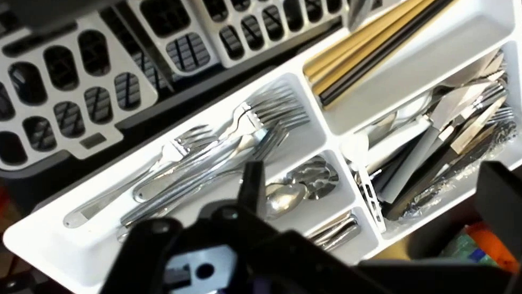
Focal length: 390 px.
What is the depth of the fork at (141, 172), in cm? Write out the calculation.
Physical size: about 16.3 cm
Edges: (63, 223), (209, 129)
Size in pixels = sqrt((209 - 63)^2 + (223 - 129)^2) = 174 px
Depth = focal length * physical size / size in pixels = 390 * 16.3 / 174 = 36.5 cm
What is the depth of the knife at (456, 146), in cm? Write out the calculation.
Physical size: about 19.5 cm
Edges: (385, 216), (505, 99)
Size in pixels = sqrt((505 - 385)^2 + (216 - 99)^2) = 168 px
Depth = focal length * physical size / size in pixels = 390 * 19.5 / 168 = 45.3 cm
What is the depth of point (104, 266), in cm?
37.7
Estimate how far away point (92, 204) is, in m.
0.37
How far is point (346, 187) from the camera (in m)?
0.44
